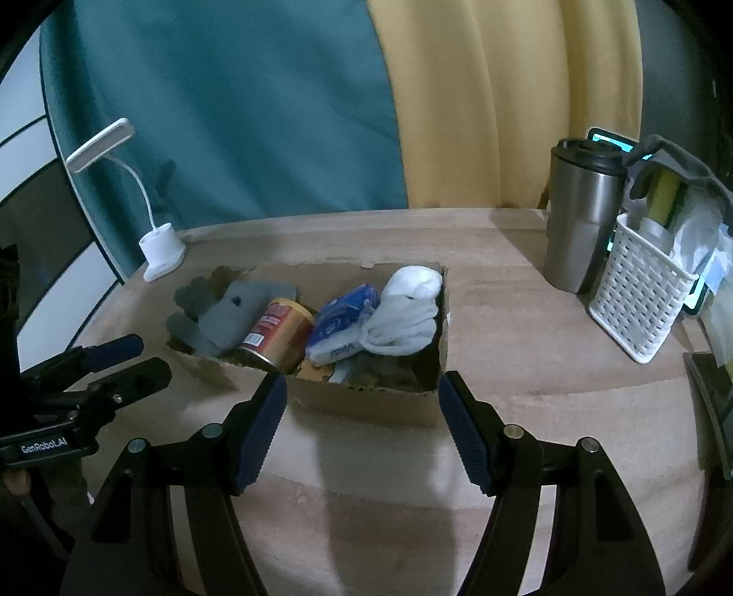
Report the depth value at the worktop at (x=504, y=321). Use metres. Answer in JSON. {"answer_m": 0.261}
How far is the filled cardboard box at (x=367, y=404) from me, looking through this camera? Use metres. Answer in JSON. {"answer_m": 0.181}
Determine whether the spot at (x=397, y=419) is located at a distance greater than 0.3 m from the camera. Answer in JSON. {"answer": false}
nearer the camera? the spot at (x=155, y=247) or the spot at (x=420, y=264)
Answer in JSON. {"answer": "spot at (x=420, y=264)"}
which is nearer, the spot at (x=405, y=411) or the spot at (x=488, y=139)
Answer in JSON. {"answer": "spot at (x=405, y=411)"}
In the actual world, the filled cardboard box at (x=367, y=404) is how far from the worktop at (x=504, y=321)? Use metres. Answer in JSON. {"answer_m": 0.170}
